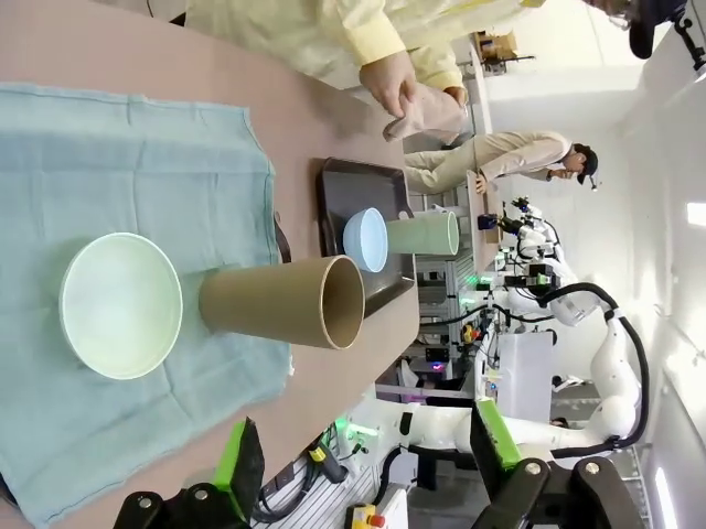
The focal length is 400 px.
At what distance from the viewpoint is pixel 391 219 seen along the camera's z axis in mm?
891

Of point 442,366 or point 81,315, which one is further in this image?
point 442,366

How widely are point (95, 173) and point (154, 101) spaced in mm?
115

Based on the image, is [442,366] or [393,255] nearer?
[393,255]

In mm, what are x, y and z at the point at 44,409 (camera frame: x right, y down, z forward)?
(-246, 111, 245)

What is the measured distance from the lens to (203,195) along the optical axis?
1.416ft

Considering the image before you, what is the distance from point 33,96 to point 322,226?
0.491m

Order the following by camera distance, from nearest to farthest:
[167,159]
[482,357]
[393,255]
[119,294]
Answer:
[119,294], [167,159], [393,255], [482,357]

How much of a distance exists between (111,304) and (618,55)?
4870mm

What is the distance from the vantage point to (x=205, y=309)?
16.19 inches

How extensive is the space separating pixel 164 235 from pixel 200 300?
81mm

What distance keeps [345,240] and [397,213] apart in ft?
0.933

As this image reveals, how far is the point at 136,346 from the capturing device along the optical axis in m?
0.310

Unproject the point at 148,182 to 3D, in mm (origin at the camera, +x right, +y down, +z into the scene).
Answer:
(-199, -90, 359)

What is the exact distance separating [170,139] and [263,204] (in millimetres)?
161

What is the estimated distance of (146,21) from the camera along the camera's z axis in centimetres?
33.8

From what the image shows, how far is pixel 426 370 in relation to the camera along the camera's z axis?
2.461m

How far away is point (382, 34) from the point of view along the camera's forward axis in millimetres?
526

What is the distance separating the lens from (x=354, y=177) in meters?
0.764

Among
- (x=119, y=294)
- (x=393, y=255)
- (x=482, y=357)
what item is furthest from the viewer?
(x=482, y=357)

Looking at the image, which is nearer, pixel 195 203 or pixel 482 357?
pixel 195 203

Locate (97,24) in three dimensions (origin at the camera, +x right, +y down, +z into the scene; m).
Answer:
(-0.244, -0.242, 0.281)

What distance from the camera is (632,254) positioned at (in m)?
4.043
